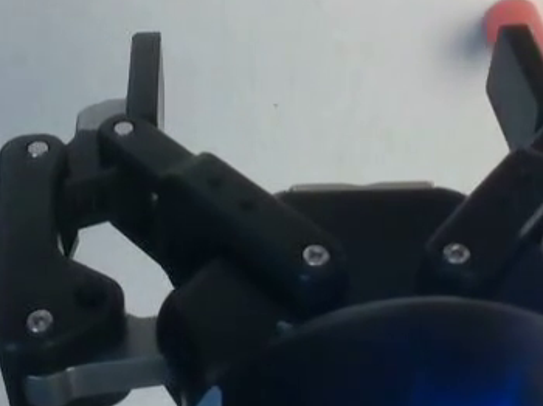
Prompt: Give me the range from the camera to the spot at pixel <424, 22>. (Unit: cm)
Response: 51.7 cm

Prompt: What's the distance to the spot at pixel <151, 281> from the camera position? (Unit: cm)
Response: 64.8 cm

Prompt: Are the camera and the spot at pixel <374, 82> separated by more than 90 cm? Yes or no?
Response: no

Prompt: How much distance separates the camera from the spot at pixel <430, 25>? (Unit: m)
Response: 0.519 m

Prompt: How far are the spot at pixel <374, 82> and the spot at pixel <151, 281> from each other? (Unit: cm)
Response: 21.5 cm

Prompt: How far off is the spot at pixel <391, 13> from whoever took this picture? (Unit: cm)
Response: 51.3 cm

